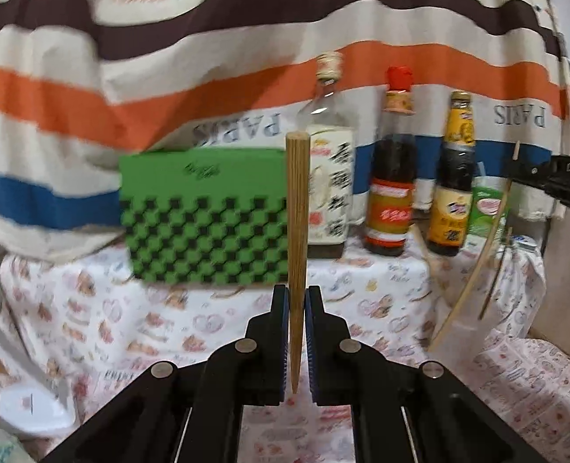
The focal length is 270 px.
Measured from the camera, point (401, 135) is 309mm away.
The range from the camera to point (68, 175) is 250mm.
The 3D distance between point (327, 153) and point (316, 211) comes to 68mm.
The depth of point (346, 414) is 259mm.
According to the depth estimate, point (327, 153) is 296mm from the camera.
